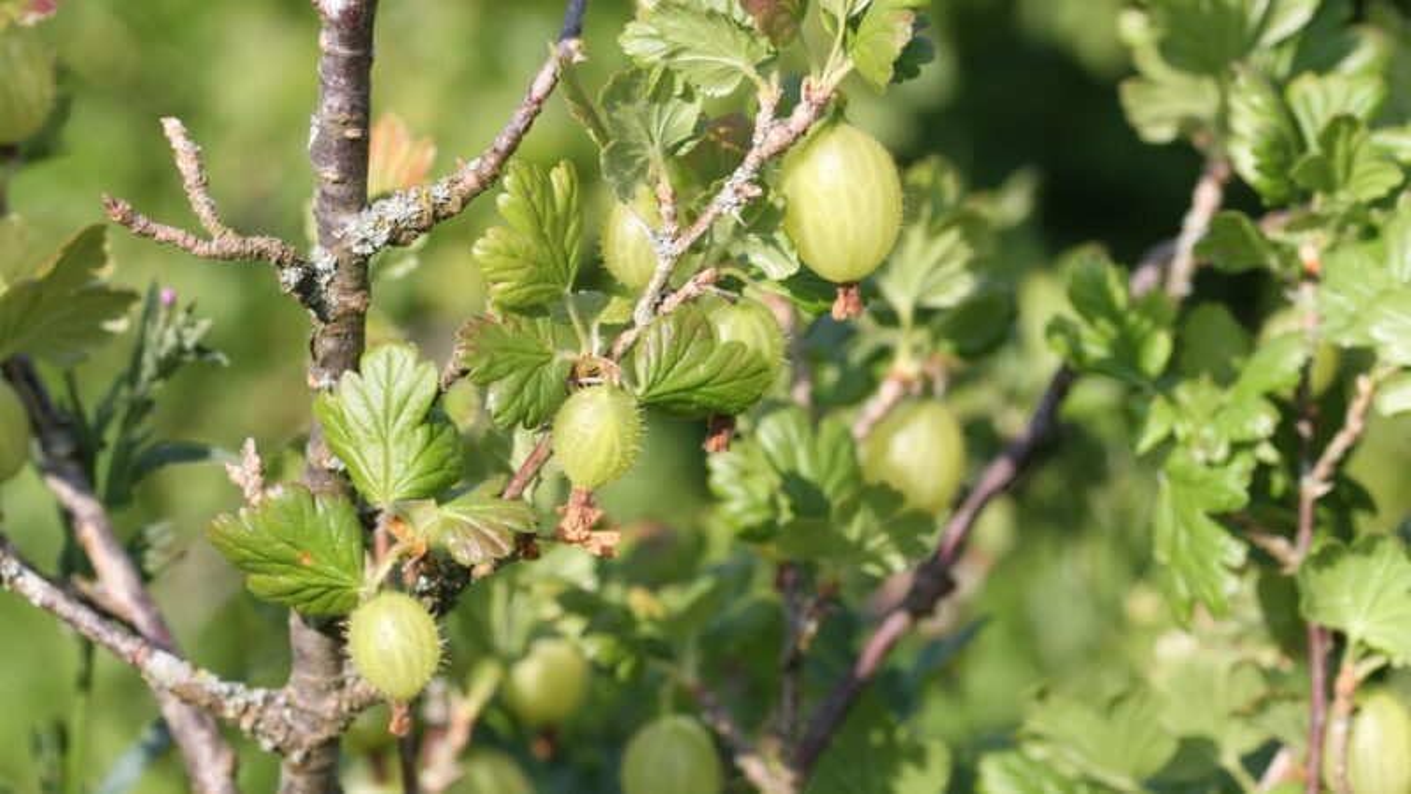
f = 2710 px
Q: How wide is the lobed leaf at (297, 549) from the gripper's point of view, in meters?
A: To fit around the lobed leaf at (297, 549), the fingers should spread 0.023 meters.
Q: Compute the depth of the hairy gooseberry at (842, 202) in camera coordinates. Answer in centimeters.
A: The hairy gooseberry at (842, 202) lies at roughly 38.7 centimeters from the camera.
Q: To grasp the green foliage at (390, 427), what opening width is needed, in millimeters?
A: The real-world width of the green foliage at (390, 427) is close to 22 millimeters.
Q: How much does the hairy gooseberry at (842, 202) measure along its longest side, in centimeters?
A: The maximum extent of the hairy gooseberry at (842, 202) is roughly 2.3 centimeters.
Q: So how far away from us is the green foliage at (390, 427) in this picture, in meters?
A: The estimated depth of the green foliage at (390, 427) from the camera is 0.386 meters.
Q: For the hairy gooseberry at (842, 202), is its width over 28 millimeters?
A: no
